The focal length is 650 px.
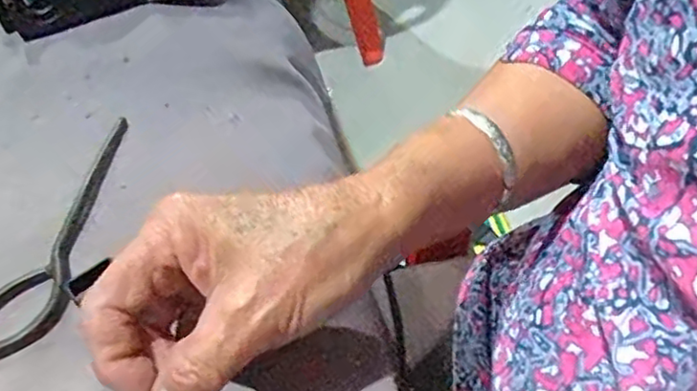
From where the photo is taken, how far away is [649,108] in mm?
242

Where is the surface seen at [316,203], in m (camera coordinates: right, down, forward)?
(-0.012, 0.003, 0.246)

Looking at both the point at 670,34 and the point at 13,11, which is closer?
the point at 670,34

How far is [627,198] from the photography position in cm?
25.6

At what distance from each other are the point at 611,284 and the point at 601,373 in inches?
1.53

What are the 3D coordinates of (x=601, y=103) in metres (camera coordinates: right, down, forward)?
(0.125, -0.045, 0.323)

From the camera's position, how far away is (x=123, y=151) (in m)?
0.405

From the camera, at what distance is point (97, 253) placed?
37.5 cm

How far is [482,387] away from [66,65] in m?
0.374

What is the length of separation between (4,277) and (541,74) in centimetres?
29.4

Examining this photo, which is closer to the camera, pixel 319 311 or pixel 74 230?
pixel 319 311

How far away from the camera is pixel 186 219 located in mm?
242

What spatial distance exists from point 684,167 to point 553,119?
0.339 ft

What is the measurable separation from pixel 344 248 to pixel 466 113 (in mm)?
106

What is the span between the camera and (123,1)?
0.538m

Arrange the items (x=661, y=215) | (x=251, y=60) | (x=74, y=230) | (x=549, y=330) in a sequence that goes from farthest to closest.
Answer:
(x=251, y=60), (x=74, y=230), (x=549, y=330), (x=661, y=215)

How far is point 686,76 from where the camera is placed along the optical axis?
22.3 cm

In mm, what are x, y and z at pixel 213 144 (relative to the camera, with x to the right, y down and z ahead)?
(-86, -32, 414)

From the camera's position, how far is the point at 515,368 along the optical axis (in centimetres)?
32.7

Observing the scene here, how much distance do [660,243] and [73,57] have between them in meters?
0.430

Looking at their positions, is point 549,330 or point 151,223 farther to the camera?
point 549,330

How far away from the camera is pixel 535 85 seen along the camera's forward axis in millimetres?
324

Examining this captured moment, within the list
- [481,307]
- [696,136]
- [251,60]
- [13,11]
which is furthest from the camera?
[13,11]
